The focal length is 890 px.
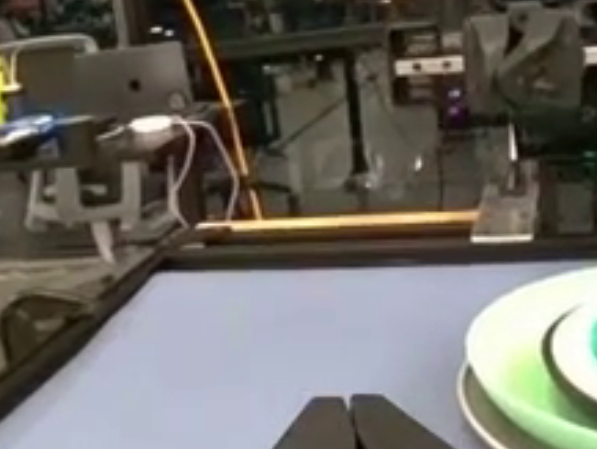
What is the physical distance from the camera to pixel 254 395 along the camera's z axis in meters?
0.55

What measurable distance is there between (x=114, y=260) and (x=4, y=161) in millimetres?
1229

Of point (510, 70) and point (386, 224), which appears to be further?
point (386, 224)

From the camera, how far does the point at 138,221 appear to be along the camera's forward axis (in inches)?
118.07

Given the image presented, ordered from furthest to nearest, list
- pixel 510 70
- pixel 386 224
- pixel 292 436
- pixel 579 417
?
1. pixel 386 224
2. pixel 510 70
3. pixel 579 417
4. pixel 292 436

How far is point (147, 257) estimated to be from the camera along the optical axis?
81.8cm

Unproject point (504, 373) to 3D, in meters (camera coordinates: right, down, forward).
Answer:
(0.108, 0.079, 0.472)

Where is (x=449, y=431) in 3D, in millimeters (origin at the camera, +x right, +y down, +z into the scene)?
(81, 112, 482)

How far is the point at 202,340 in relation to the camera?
2.138 ft

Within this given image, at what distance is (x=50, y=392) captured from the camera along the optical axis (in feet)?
1.93

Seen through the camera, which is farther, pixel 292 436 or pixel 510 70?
pixel 510 70

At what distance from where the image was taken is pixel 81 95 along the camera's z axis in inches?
97.06

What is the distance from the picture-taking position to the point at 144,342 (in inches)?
25.92

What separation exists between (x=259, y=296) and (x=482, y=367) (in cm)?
28.5

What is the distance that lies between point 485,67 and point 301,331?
22.3 centimetres

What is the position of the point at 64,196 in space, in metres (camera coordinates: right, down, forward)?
(-0.776, -0.088, 2.922)

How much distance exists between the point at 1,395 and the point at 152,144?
5.533ft

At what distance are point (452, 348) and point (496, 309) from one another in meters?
0.06

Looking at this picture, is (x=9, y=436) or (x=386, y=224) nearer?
(x=9, y=436)

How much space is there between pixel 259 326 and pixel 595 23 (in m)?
0.31

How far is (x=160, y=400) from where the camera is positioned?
56.0cm

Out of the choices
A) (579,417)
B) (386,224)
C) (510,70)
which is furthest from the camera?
(386,224)

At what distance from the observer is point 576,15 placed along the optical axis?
1.831 feet
